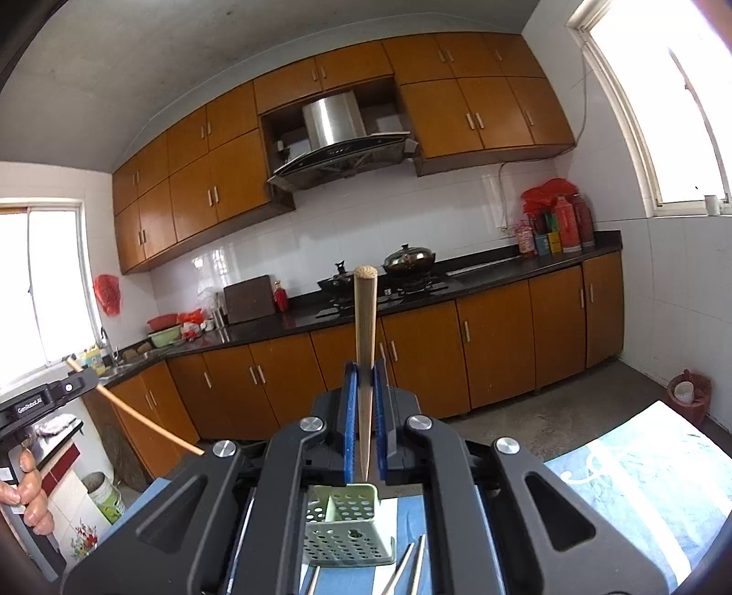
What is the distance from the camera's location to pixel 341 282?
1.494m

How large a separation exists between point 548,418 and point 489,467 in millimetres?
1559

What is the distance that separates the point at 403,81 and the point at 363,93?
29.3 centimetres

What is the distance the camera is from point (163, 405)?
4.659ft

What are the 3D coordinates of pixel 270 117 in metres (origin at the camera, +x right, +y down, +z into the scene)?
(-0.624, -1.171, 1.495)

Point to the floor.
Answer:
(614, 397)

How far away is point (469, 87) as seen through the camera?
1.295 metres

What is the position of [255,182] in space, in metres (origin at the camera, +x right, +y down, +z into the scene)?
(-0.665, -0.692, 1.513)

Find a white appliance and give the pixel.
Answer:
(90, 440)

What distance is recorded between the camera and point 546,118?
4.146 feet

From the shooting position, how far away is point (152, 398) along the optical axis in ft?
4.391

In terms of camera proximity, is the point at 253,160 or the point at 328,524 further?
the point at 253,160

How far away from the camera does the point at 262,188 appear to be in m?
1.515

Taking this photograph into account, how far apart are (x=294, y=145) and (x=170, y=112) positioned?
3.776 ft

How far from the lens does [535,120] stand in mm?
1281

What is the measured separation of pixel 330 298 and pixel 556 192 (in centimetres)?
169.6

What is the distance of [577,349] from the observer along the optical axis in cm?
129.0

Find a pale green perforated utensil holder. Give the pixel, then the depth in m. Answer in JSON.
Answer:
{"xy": [347, 526], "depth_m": 0.237}

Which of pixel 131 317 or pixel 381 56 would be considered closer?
pixel 381 56

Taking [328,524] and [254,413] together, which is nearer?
[328,524]

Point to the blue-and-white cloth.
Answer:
(640, 481)
